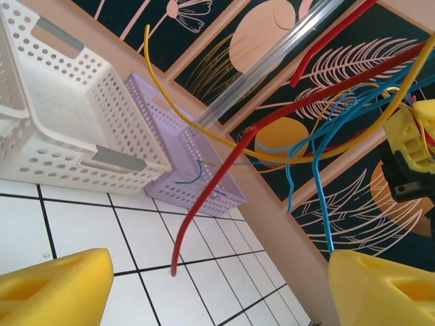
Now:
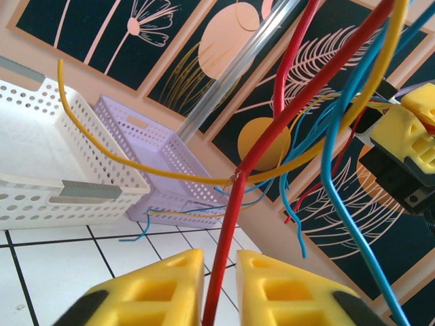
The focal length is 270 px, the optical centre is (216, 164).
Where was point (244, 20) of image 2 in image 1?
[280, 17]
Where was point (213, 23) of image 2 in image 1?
[250, 16]
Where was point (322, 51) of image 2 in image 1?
[354, 59]
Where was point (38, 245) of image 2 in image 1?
[64, 203]
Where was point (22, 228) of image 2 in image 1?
[52, 185]
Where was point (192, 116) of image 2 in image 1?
[213, 106]
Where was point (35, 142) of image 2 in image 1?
[67, 108]
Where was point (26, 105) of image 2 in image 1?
[63, 71]
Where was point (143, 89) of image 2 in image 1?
[171, 72]
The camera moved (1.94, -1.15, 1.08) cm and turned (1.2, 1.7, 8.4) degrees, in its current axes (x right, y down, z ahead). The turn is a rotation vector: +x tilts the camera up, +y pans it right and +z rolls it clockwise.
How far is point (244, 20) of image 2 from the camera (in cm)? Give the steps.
Match in image 1: (280, 17)
Lens distortion: small
With the camera's turn undone = (280, 17) rotated by (-1.2, -1.7, -8.4) degrees = (250, 18)
Shift in x = 250 − 244 = 6 px, too small to triangulate
Estimated depth ≈ 83.6 cm
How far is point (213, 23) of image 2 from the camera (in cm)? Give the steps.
Match in image 1: (250, 16)
Lens distortion: small
With the camera's turn undone = (250, 16) rotated by (-1.2, -1.7, -8.4) degrees = (220, 21)
Shift in x = 220 − 213 = 7 px, too small to triangulate
Estimated depth ≈ 77.0 cm
